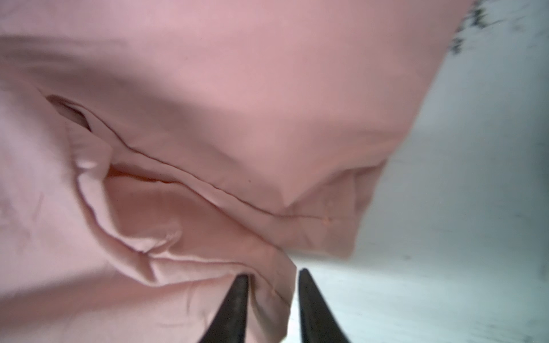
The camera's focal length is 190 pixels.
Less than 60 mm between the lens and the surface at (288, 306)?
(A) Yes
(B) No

B

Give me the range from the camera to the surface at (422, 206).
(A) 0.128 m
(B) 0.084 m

A

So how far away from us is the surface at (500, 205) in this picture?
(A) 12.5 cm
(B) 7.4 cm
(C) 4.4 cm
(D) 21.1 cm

A

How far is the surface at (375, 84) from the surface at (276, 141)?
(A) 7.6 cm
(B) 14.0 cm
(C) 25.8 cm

A

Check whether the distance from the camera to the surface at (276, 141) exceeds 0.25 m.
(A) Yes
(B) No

B

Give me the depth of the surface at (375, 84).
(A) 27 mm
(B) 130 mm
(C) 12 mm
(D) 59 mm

B

